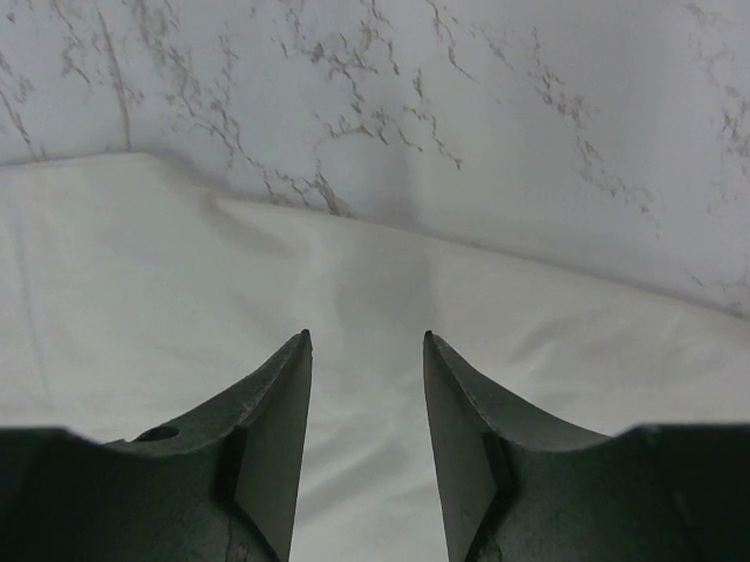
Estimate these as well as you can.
Q: If the hand keeps moving straight where it points, how far until the fingertips are level with the white cloth @ 152,286?
A: Looks like 41 millimeters.
Q: How far must I translate sideways so my jaws align with the white cloth @ 152,286?
A: About 89 millimeters left.
